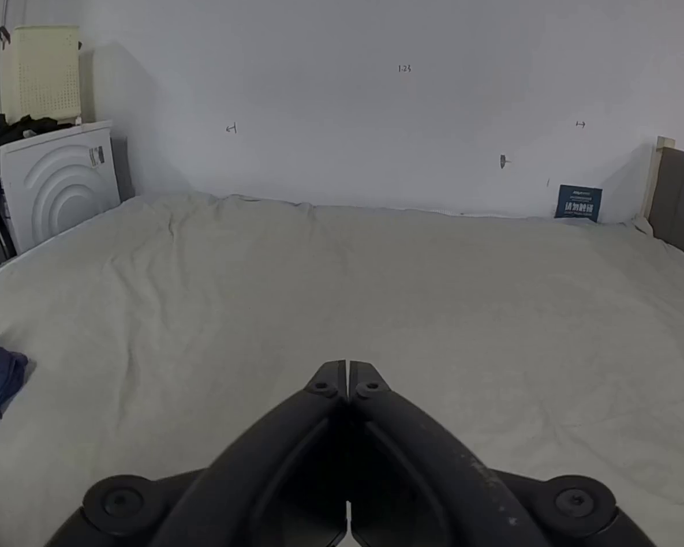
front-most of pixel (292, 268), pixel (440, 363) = pixel (440, 363)
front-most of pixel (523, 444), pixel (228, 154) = pixel (523, 444)
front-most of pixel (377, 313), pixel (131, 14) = pixel (377, 313)
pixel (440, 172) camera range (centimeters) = 101.3
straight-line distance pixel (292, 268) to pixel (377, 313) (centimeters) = 22.4
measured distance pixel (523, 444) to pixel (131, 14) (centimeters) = 189.2
